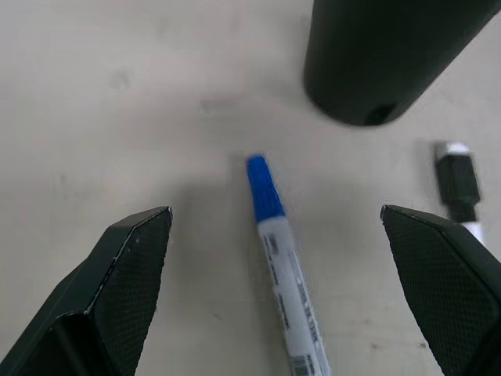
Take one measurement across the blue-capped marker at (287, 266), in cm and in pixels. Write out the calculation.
Real size: about 1.3 cm
Edge pixels: (270, 271), (300, 263)
Size in the image = sqrt((300 - 270)^2 + (271 - 263)^2) = 31 px
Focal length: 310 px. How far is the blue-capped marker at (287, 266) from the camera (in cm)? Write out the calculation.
Depth = focal length * real size / size in the image = 310 * 1.3 / 31 = 13.0 cm
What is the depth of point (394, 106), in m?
0.15
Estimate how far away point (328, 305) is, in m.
0.13
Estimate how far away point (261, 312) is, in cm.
13.2
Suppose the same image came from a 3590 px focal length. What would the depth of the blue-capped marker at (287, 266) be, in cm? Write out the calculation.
Depth = focal length * real size / size in the image = 3590 * 1.3 / 31 = 150.5 cm
